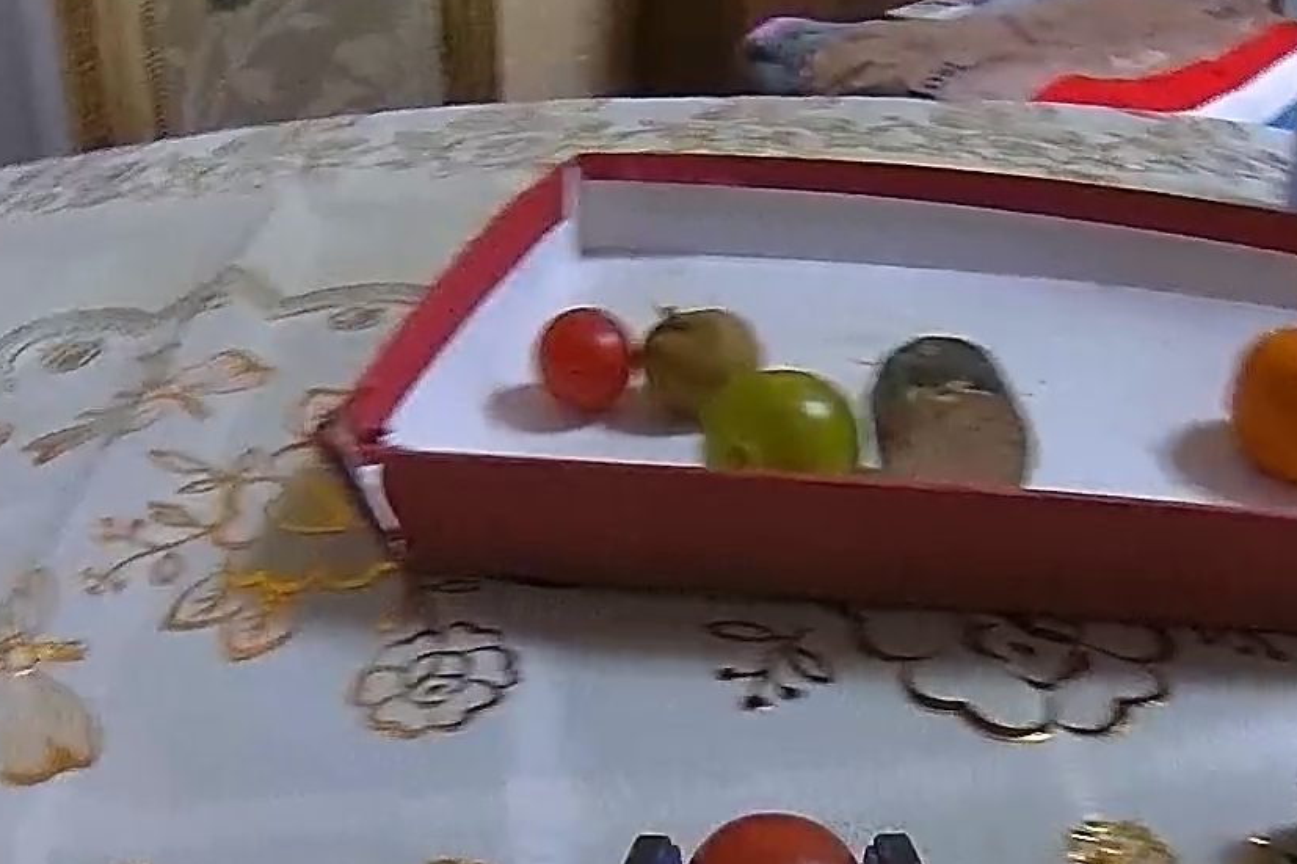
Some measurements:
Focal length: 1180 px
Q: Which way, right or left in the camera's view, would the small red tomato near (581, 355) move if kicked on the side turned toward the green tomato near (781, 421)?
A: left
Q: Suppose you stand behind the camera facing the same way. Which shoulder, left or right, is the red tray near (937, 560) farther from?
A: left
Q: If you numbered the green tomato near (781, 421) and the small red tomato near (581, 355) from right to left, which would get number 1: the small red tomato near (581, 355) or the green tomato near (781, 421)?
A: the green tomato
